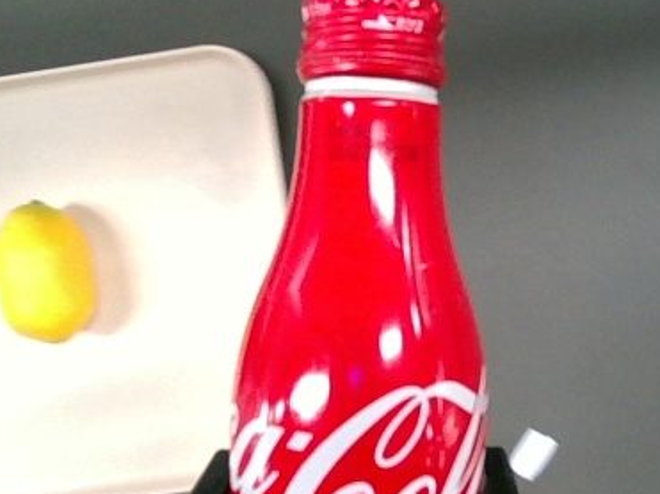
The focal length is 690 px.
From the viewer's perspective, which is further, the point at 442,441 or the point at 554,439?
the point at 554,439

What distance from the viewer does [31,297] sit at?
38.0cm

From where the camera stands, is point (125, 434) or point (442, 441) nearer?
point (442, 441)

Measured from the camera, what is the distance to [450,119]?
0.41 m

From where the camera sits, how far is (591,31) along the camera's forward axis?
0.40 meters

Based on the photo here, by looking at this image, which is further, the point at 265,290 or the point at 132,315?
the point at 132,315

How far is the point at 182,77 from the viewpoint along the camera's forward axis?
1.391 ft

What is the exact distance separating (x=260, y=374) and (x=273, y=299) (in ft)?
0.04

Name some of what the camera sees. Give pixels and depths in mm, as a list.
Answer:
- bottle (365,354): 113 mm

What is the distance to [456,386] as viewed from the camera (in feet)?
0.38

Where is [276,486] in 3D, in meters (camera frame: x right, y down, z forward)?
(-0.009, 0.040, 0.117)

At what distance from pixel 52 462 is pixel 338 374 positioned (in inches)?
15.25

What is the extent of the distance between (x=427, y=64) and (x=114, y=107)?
34.7cm

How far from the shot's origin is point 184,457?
1.412 ft

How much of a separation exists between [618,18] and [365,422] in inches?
14.54

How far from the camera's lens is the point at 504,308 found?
1.346 feet

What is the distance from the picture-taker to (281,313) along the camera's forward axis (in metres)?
0.12

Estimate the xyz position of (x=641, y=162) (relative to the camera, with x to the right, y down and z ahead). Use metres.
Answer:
(0.188, -0.051, 0.398)
